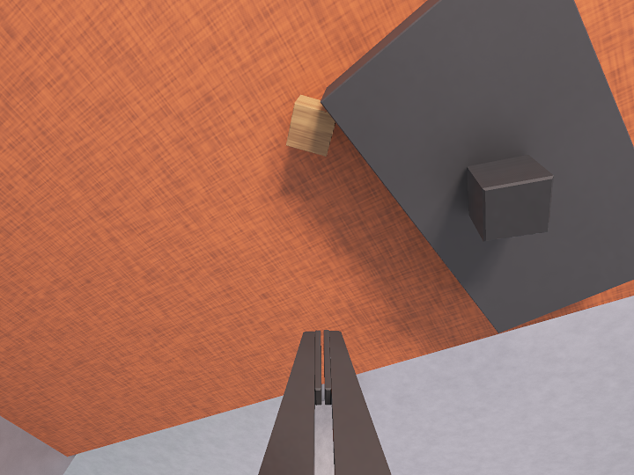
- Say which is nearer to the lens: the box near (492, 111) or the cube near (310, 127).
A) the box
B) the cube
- A) the box
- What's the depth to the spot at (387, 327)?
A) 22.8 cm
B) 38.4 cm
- B) 38.4 cm
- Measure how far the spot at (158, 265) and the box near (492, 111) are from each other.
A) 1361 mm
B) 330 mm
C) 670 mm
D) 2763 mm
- B) 330 mm
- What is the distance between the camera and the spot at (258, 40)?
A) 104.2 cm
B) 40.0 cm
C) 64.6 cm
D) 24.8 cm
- D) 24.8 cm
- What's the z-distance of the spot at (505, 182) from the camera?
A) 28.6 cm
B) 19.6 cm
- B) 19.6 cm
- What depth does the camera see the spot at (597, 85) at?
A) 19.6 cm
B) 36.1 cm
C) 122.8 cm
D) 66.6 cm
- A) 19.6 cm
